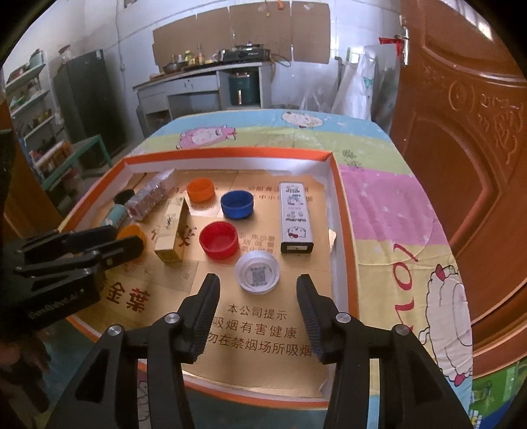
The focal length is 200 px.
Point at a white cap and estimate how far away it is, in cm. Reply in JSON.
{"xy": [257, 271], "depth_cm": 13.9}
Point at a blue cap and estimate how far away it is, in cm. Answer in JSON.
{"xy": [233, 210], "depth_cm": 17.4}
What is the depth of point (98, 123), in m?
1.66
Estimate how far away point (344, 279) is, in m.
0.13
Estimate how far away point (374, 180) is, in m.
0.23
